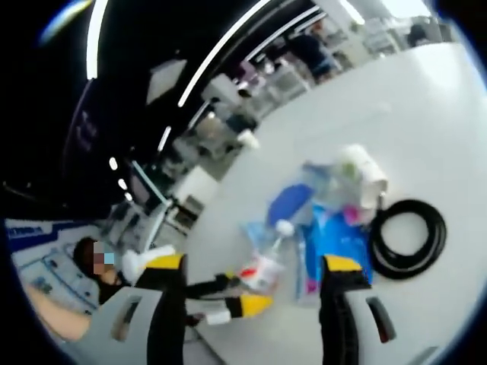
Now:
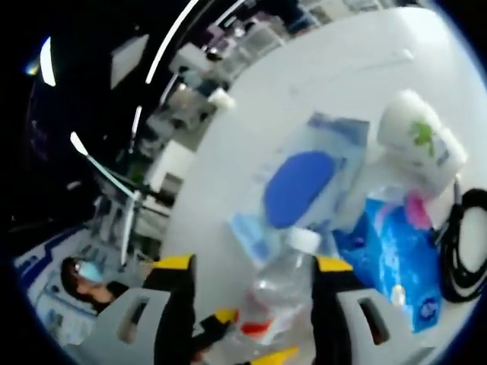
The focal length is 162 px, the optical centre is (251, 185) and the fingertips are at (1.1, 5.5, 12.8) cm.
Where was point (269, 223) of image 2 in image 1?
[269, 224]
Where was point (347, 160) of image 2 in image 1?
[317, 189]
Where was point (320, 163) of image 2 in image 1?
[302, 191]
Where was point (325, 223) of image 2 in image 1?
[299, 223]
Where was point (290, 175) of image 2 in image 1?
[285, 198]
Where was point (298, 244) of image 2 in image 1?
[279, 226]
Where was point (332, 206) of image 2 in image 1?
[304, 214]
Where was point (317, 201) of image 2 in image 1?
[297, 212]
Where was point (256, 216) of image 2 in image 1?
[261, 222]
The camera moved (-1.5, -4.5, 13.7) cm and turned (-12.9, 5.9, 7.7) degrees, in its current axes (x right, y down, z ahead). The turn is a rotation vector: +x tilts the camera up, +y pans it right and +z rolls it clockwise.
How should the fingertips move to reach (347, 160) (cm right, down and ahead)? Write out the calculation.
Match in image 1: (317, 189)
Lens distortion: too large to triangulate
Depth by eye ≈ 15.5 cm
Right of the camera ≈ 10.6 cm
Down from the camera ≈ -2.7 cm
From the fingertips = (right, down, depth) − fingertips = (10.6, -2.7, 15.5) − (1.1, 5.5, 12.8) = (9.5, -8.2, 2.7) cm
If I closed now, would that point be between the fingertips? no
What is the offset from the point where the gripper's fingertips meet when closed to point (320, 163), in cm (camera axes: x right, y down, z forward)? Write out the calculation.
Match in image 1: (302, 191)
Lens distortion: small
Corrected for the turn = (302, 191) rotated by (12.9, -5.9, -7.7) degrees = (283, 149)
Shift in x = 283 − 320 = -37 px
Pixels from centre = 283 − 251 = 32 px
Depth = (focal length × move right − pixels from centre × move ahead) / shift = (162 × (-1.5) − 32 × 13.7) / (-37) = (-243 − 438.4) / (-37) = -681.4 / (-37) = 18.4 cm
Right of the camera ≈ 8.5 cm
Down from the camera ≈ -2.8 cm
From the fingertips = (right, down, depth) − fingertips = (8.5, -2.8, 18.4) − (1.1, 5.5, 12.8) = (7.4, -8.3, 5.6) cm
If I closed now, would that point be between the fingertips? no
